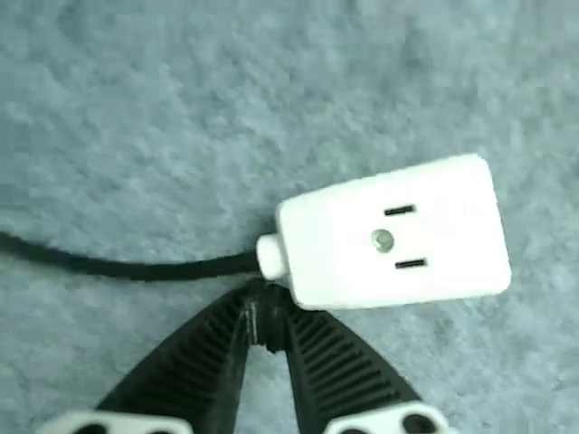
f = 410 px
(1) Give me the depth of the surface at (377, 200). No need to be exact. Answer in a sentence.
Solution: It's about 0.09 m away.
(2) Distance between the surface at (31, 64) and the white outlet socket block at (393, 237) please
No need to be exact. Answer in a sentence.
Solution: My estimate is 0.09 m.
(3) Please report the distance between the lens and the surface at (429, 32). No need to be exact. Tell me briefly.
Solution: Approximately 0.10 m.
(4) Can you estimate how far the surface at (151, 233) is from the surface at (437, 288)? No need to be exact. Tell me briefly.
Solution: About 0.08 m apart.
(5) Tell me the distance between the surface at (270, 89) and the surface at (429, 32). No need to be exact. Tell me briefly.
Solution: Straight line: 0.04 m.
